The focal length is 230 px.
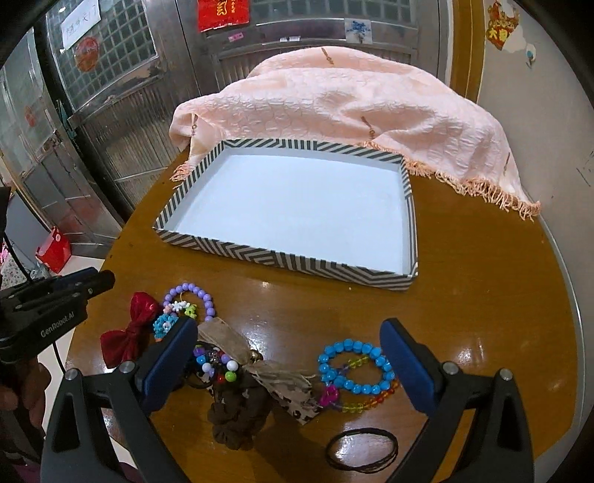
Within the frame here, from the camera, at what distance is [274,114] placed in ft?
1.244

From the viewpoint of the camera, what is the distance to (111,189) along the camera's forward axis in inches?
40.65

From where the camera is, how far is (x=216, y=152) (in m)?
0.381

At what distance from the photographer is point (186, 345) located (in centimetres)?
9.3

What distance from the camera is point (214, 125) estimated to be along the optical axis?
408mm

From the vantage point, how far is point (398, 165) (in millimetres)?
327

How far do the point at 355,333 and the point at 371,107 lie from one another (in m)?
0.387

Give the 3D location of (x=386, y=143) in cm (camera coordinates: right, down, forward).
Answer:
(19.1, -21.2, 37.3)

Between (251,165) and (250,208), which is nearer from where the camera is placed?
(250,208)

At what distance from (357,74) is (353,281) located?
1.543 ft

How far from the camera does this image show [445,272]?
0.230m

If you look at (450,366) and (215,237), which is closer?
(450,366)

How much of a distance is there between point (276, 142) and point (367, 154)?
158 millimetres

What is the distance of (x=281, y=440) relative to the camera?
154mm

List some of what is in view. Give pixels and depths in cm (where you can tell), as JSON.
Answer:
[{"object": "brown scrunchie", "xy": [238, 420], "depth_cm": 15.2}, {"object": "pink fringed scarf", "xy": [353, 112], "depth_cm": 36.9}, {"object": "blue bead bracelet", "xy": [353, 366]}, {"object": "red bow", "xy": [130, 334], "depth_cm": 20.6}, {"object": "striped tray", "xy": [282, 260], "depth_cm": 23.8}, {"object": "black hair tie", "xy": [362, 450]}]

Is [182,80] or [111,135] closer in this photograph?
[182,80]

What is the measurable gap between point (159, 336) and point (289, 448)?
0.178 m

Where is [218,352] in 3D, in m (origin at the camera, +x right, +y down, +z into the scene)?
(-0.060, 0.086, 0.178)
